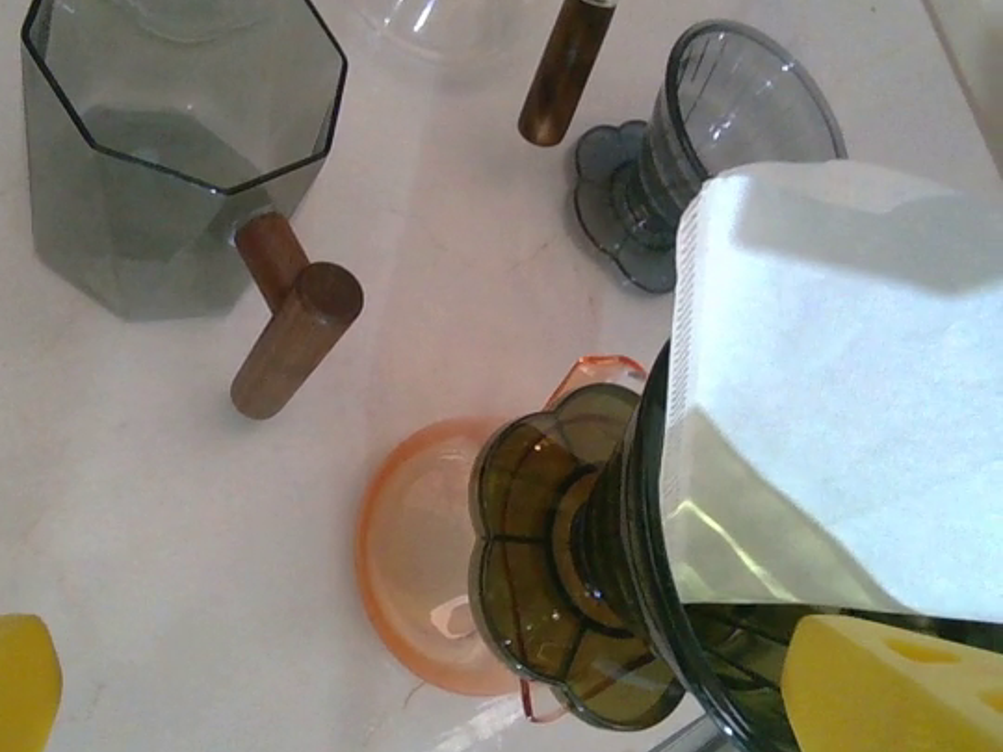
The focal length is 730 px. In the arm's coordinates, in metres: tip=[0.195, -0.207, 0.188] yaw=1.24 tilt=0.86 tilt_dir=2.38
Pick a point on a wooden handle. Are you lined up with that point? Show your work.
Wooden handle: at (580, 30)
Where the gripper would land if lowered vertically: (194, 632)
Error right in the picture ~ 0.116 m
Error up in the picture ~ 0.224 m
Picture right, in the arm's axes = (cos(yaw), sin(yaw)) = (cos(1.24), sin(1.24)) = (0.325, 0.946)
Picture up, in the arm's axes = (-sin(yaw), cos(yaw)) = (-0.946, 0.325)
Move = error right * picture right + error up * picture up = 0.116 * (0.325, 0.946) + 0.224 * (-0.946, 0.325) = (-0.174, 0.183) m
New position = tip + move = (0.195, -0.207) + (-0.174, 0.183) = (0.021, -0.024) m
Length of the move = sqrt((-0.174)**2 + 0.183**2) = 0.253 m
Lined up (within 0.02 m)? 0.253 >= 0.02, so no
